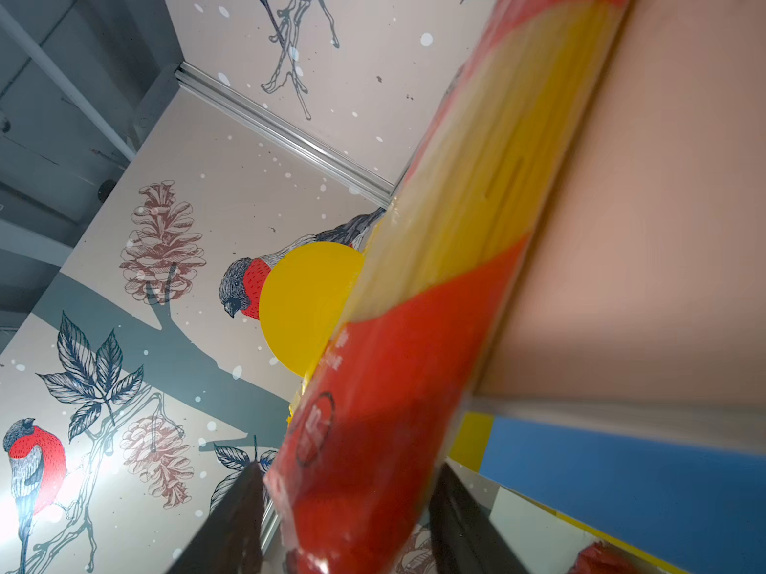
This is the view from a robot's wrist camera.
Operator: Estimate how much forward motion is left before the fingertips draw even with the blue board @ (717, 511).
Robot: 0.082 m
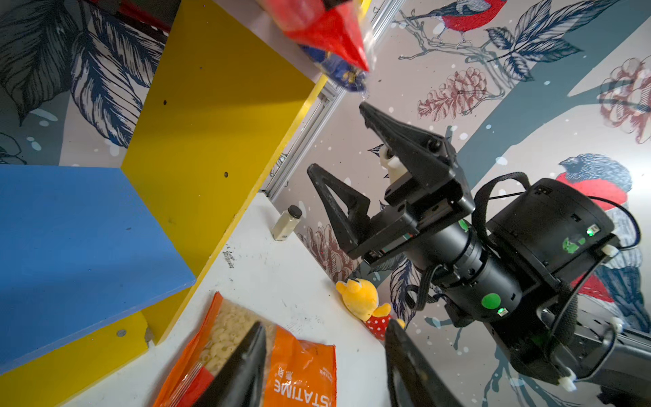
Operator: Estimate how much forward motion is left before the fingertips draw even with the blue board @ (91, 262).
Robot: 0.111 m
